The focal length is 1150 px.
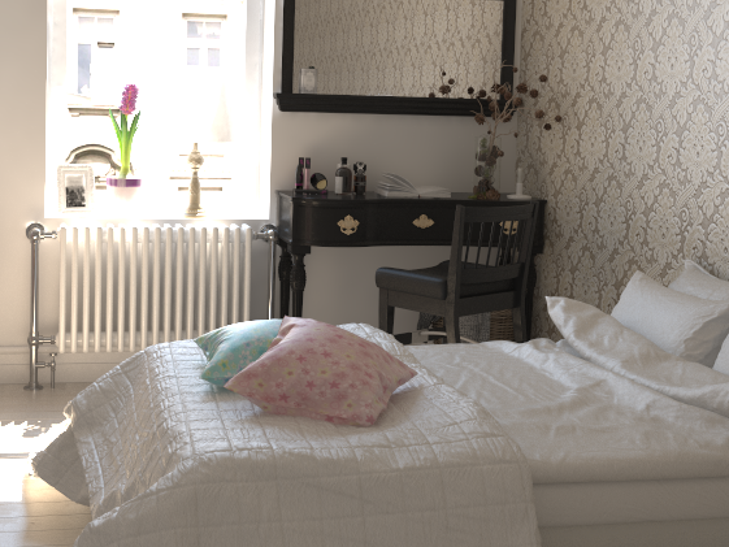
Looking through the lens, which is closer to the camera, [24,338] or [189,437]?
[189,437]

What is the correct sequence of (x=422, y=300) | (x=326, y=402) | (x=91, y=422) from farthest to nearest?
(x=422, y=300) > (x=91, y=422) > (x=326, y=402)

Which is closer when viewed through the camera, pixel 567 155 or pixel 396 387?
pixel 396 387

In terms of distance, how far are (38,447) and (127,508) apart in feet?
6.10

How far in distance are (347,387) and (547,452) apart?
1.46 feet

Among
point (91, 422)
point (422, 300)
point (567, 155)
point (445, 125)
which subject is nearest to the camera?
point (91, 422)

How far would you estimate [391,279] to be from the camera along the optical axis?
4.31 meters

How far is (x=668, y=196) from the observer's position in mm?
3962

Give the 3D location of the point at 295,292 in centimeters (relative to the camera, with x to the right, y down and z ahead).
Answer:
(-28, 8, 469)

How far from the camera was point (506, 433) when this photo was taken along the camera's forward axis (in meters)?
2.45

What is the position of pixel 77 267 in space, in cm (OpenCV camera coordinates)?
(-116, -3, 460)

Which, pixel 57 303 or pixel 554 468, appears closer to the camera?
pixel 554 468

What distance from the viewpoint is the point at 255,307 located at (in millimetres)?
4987

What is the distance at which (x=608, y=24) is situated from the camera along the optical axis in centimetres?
434

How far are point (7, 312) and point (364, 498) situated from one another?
2.86 metres

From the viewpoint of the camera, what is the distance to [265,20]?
5.01 meters

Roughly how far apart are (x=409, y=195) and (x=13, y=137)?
1659 millimetres

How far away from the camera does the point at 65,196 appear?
474cm

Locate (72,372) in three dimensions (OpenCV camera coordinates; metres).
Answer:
(-1.23, 0.42, 4.80)

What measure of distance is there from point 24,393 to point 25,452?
2.61 ft

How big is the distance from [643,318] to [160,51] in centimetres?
254

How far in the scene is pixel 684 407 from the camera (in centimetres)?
273

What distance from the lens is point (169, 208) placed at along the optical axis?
5089 mm
